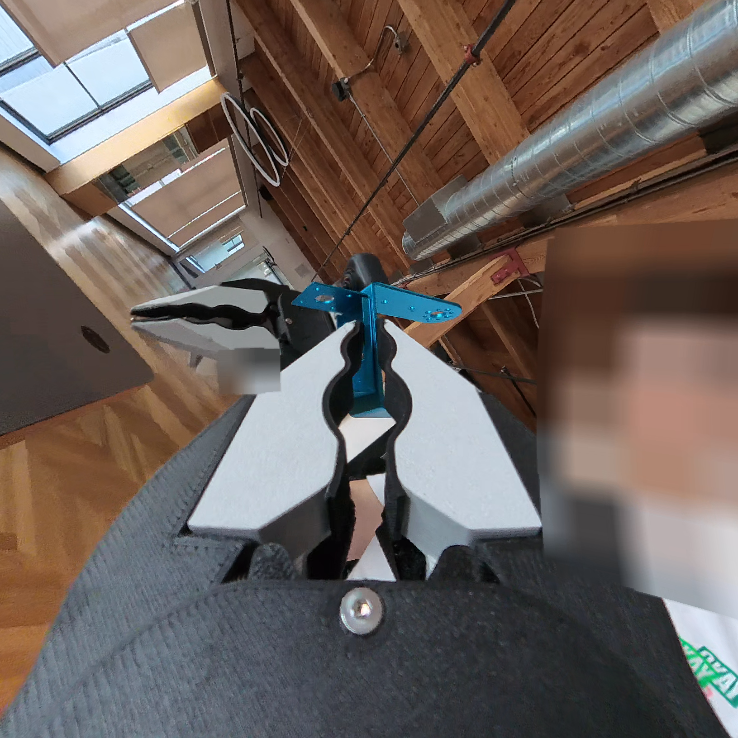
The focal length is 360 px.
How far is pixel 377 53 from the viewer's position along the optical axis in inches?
126.23

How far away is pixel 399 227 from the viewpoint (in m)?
4.850

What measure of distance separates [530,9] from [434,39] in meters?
0.581

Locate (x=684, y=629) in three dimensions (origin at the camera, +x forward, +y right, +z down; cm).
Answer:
(30.5, 26.2, 21.4)

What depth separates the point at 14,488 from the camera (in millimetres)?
1493

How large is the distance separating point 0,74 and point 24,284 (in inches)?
223.08

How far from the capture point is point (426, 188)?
3645 millimetres

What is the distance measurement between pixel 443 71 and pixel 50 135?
5356 millimetres

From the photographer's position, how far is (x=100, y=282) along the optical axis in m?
3.951

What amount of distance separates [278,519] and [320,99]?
18.210 ft

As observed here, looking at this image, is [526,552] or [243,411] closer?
[526,552]

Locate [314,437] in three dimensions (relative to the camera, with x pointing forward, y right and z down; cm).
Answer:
(8.3, -1.2, 1.5)

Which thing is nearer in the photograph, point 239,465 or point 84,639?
point 84,639

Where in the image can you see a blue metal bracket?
[366,359]

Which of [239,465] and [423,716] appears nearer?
[423,716]

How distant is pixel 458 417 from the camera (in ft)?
0.288

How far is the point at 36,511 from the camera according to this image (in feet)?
4.975

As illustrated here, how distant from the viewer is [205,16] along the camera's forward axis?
4109 mm
